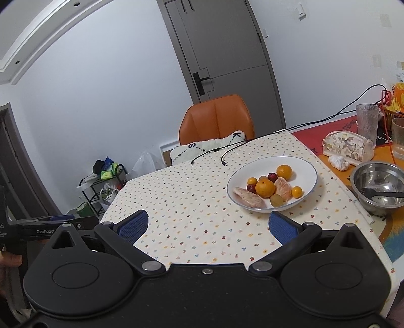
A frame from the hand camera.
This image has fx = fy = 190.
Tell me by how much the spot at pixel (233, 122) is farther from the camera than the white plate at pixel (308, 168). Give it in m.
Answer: 0.67
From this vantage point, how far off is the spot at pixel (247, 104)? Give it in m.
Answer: 1.83
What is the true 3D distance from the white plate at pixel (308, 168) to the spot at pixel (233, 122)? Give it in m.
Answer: 0.72
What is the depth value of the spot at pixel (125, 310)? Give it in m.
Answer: 0.04
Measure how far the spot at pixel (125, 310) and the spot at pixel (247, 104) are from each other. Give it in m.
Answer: 1.96
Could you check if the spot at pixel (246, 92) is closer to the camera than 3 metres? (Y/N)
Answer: Y
